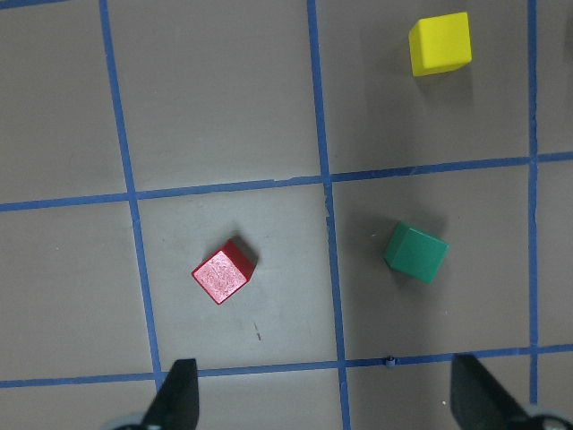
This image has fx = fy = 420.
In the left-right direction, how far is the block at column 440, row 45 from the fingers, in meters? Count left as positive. -0.139
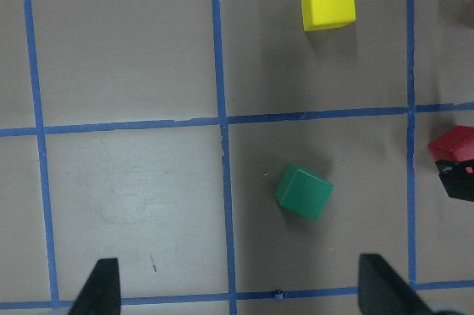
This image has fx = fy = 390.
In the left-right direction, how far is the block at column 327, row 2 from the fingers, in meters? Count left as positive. -0.123
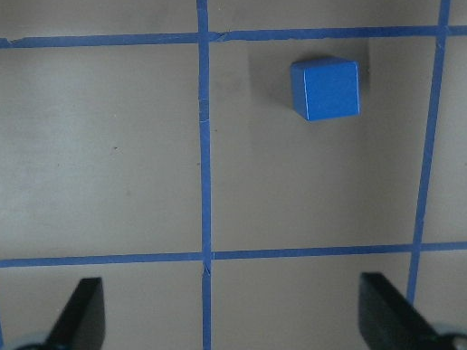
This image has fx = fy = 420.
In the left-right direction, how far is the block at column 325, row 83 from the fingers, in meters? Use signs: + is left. -0.102
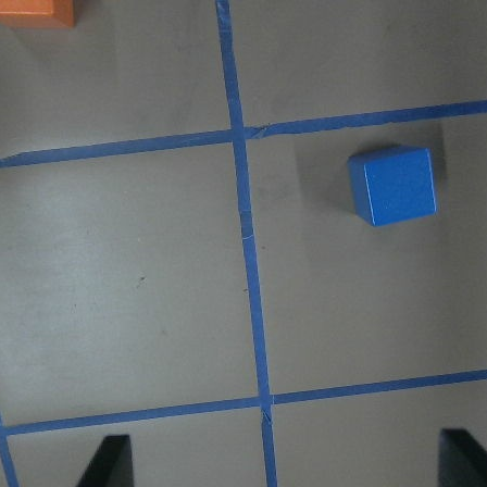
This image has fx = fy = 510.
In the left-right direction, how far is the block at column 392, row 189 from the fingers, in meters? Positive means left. -0.096
